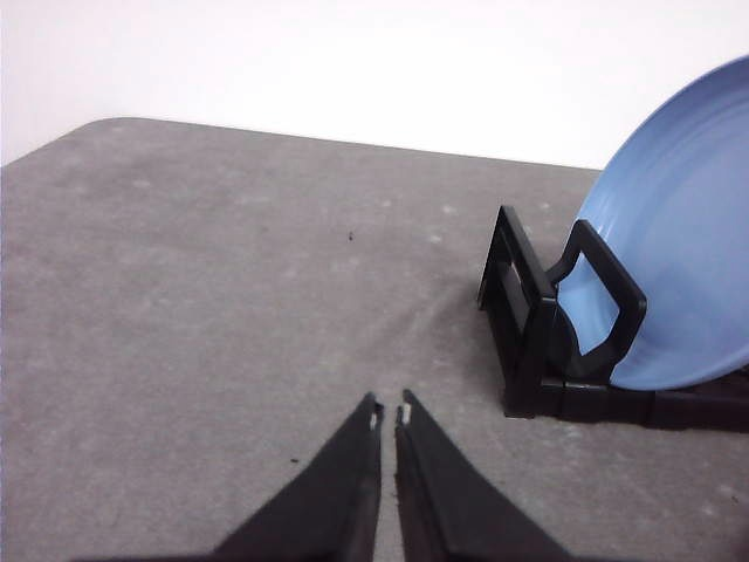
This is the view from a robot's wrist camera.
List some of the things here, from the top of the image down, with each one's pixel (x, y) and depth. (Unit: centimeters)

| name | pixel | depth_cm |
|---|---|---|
| blue plate | [672, 204] | 34.7 |
| black dish rack | [545, 374] | 30.4 |

